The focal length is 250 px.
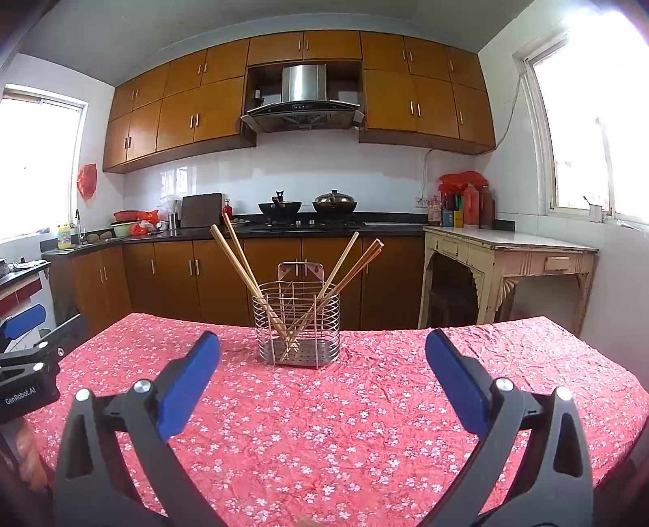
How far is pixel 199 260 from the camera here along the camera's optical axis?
5.115ft

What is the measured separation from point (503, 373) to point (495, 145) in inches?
78.48

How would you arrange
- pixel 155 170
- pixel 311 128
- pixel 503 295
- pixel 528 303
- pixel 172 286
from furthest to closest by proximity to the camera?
pixel 155 170, pixel 311 128, pixel 172 286, pixel 528 303, pixel 503 295

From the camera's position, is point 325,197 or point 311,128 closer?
point 325,197

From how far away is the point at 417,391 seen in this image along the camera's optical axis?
0.332 m

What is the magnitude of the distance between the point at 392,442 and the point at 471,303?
3.614ft

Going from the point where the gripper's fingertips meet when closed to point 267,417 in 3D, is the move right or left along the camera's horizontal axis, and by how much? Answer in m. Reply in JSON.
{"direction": "left", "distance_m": 0.076}

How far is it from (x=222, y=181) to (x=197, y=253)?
80.9 centimetres

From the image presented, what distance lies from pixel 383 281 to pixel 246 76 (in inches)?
73.09

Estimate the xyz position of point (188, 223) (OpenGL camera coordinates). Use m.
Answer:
(-1.216, 0.373, -1.990)

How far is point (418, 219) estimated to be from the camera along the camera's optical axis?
6.605 feet

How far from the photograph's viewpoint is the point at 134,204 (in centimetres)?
206.2

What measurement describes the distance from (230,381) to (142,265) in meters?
1.771

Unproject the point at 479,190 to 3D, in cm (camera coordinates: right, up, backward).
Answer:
(124.0, 59.0, -164.0)

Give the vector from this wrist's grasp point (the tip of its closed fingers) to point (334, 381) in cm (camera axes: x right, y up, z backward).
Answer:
(1.6, -15.1, -24.0)

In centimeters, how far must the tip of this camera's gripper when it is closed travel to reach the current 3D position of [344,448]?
21.0

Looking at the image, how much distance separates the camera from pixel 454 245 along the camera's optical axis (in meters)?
1.023

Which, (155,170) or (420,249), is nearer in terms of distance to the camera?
(420,249)

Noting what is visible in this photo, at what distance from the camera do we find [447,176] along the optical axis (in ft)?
6.163

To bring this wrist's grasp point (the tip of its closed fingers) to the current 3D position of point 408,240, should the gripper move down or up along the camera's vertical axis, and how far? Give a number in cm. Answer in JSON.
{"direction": "up", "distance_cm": 19.0}

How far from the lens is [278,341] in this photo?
1.511 feet

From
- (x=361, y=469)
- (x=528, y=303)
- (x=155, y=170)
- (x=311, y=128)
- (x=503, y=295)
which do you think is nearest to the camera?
(x=361, y=469)

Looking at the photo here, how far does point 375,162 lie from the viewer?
1946mm

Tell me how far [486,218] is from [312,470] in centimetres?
203.5

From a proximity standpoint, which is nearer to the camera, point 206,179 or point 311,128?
point 311,128

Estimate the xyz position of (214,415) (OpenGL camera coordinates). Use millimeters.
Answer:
(-151, -208, -274)

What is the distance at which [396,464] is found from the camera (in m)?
0.203
